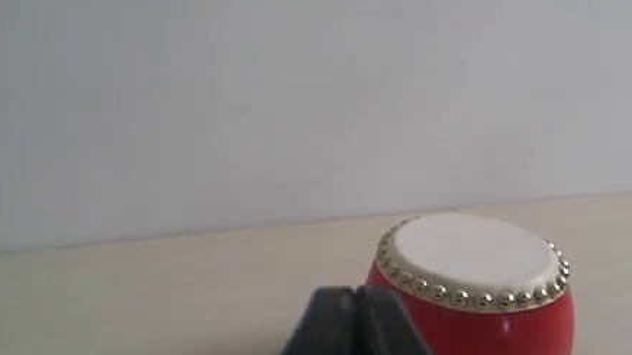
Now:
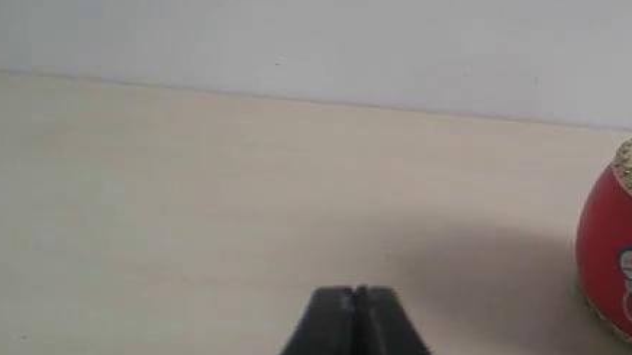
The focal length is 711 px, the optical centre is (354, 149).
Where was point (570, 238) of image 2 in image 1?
hidden
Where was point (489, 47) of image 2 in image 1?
[267, 160]
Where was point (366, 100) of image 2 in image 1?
[155, 232]
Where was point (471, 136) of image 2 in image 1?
[265, 249]
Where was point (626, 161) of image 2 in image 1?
[385, 252]
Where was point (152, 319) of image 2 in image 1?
out of view
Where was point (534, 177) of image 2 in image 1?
[327, 277]
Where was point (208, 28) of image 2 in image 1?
out of view
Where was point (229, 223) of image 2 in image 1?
out of view
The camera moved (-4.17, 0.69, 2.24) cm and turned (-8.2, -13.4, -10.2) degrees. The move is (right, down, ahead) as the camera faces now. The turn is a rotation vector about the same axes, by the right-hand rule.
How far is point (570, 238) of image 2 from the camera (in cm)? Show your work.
Same point in image 1: hidden, so can't triangulate
Estimated depth ≈ 53.3 cm
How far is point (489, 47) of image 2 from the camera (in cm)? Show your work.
Same point in image 1: (267, 160)
Lens distortion: small
Corrected for the turn = (267, 160) rotated by (8.2, 13.4, 10.2) degrees = (442, 57)
Shift in x = 442 − 489 = -47 px
Pixels from centre = 442 − 354 = 88 px
Depth = (focal length × move right − pixels from centre × move ahead) / shift = (711 × (-4.17) − 88 × 2.24) / (-47) = (-2964.87 − 197.12) / (-47) = -3161.99 / (-47) = 67.3 cm
